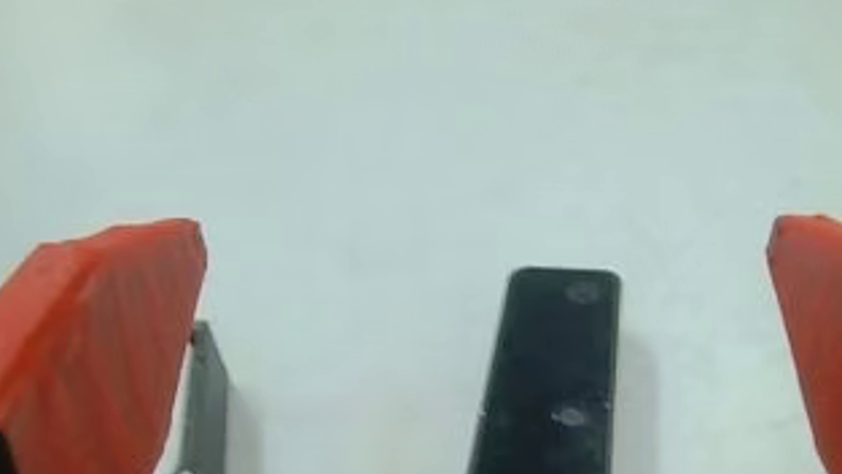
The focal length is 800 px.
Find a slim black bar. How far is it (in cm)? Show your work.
Location: (558, 383)
Edge pixels: (486, 394), (613, 419)
Size in the image = √((613 - 486)² + (419 - 394)²) = 129 px
Physical size ≈ 2.6 cm
Depth = focal length · physical size / size in the image = 800 · 2.6 / 129 = 16.1 cm
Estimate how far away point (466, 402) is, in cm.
18.5
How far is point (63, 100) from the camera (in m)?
0.315
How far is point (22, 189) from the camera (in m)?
0.269
